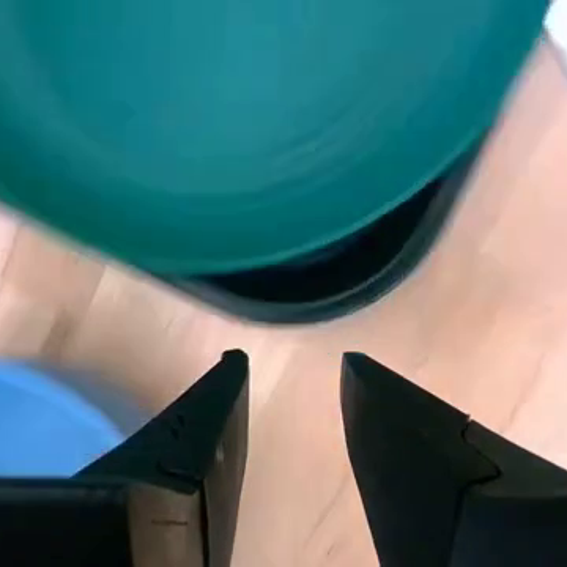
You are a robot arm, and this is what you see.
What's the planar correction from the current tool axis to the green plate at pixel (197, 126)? 1.0 inches left / 1.8 inches up
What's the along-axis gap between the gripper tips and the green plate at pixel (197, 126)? 4.6 inches
